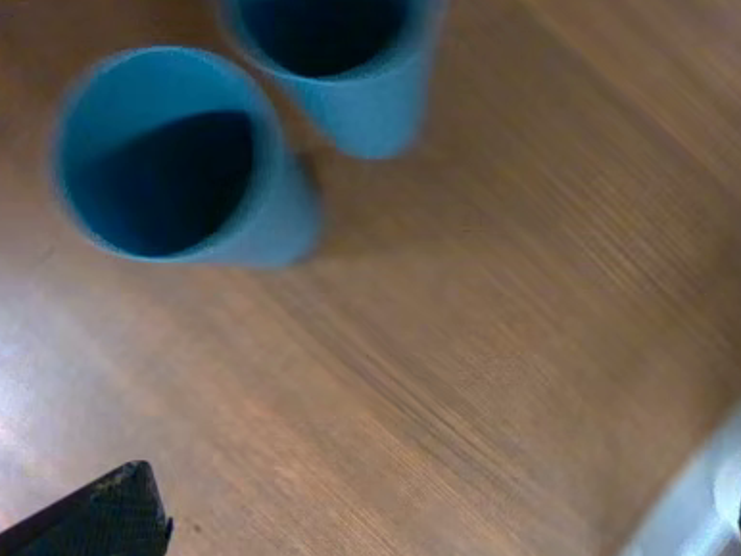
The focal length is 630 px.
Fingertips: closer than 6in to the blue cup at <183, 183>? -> no
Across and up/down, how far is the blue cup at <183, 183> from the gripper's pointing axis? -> left 6.4in and down 1.6in
